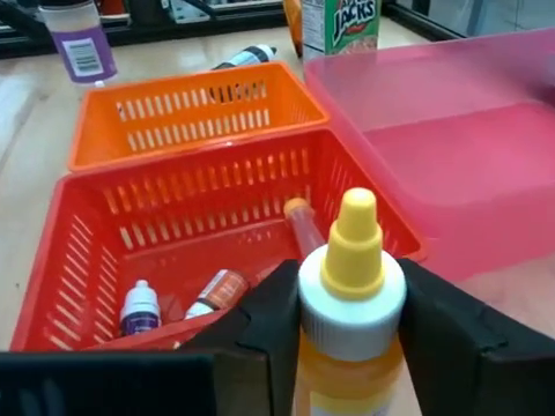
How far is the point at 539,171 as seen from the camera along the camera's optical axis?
26.7 centimetres

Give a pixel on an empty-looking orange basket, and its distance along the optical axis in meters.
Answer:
(193, 110), 0.309 meters

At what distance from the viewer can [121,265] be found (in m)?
0.223

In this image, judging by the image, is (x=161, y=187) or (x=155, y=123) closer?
(x=161, y=187)

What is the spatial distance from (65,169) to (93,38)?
145 millimetres

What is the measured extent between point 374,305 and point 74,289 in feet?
0.456

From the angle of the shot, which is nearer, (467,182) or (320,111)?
(320,111)

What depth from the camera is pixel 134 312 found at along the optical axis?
0.600ft

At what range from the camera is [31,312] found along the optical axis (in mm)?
138

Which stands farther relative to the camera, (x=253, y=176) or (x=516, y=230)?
(x=253, y=176)

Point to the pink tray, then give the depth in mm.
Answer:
(491,139), 303 mm

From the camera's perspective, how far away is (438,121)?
0.330m

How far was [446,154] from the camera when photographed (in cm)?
29.2

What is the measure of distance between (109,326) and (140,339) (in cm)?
6.1

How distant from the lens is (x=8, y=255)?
0.244 m

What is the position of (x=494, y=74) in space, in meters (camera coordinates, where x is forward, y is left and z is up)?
(0.322, -0.197, 0.121)

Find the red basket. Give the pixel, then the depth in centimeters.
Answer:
[227,220], 23.9 centimeters

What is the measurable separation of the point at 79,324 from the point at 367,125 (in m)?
0.258

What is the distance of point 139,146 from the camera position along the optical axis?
1.027 feet

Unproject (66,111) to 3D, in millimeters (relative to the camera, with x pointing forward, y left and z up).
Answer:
(398, 213, 98)
